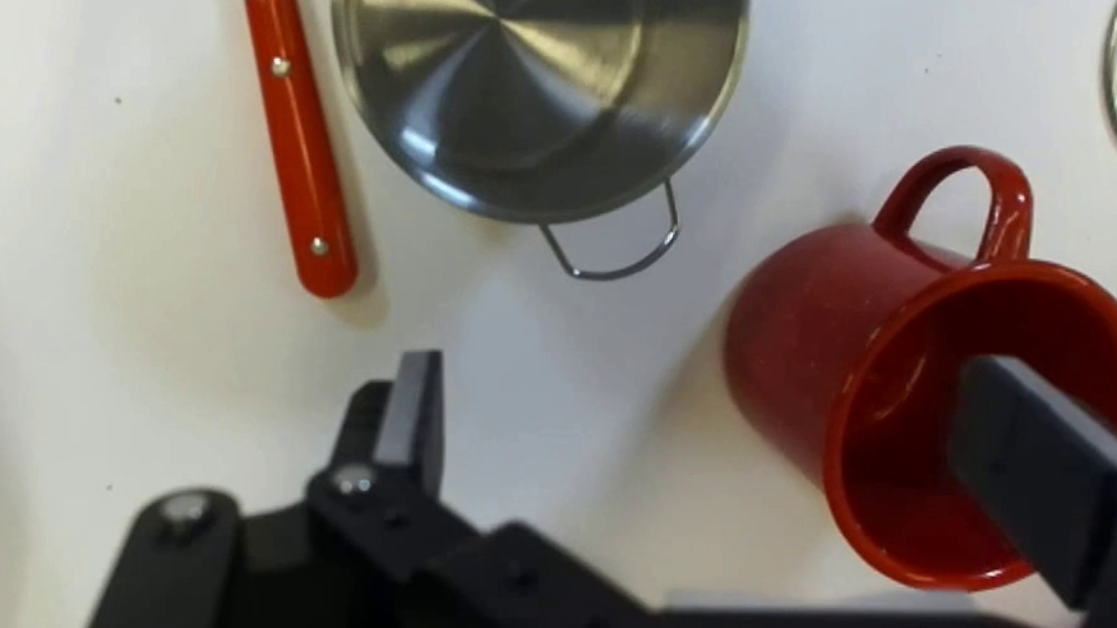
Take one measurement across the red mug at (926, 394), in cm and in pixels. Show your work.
Physical size ≈ 8.4 cm
Edges: (812, 479), (1086, 276)
Apparent size = sqrt((1086 - 812)^2 + (479 - 276)^2) = 341 px
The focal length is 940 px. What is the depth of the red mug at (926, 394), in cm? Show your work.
Depth = focal length * physical size / apparent size = 940 * 8.4 / 341 = 23.2 cm
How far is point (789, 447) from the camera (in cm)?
26.0
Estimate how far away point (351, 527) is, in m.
0.108
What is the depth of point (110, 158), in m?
0.261
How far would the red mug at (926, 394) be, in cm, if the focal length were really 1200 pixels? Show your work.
Depth = focal length * physical size / apparent size = 1200 * 8.4 / 341 = 29.6 cm
